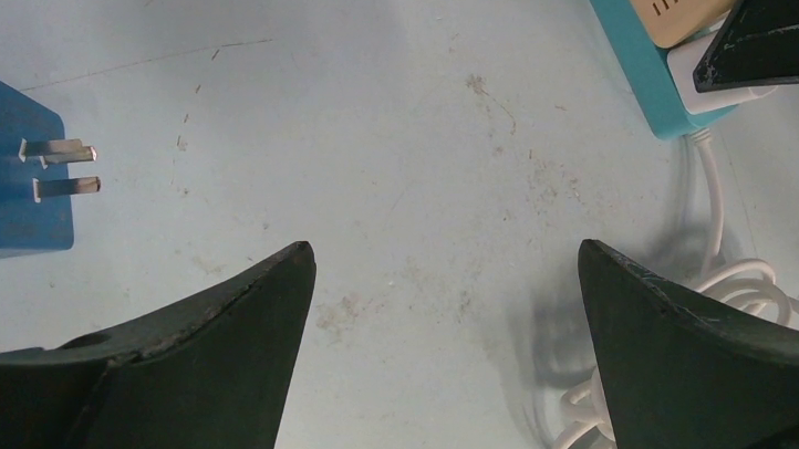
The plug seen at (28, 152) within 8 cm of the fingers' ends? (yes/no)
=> No.
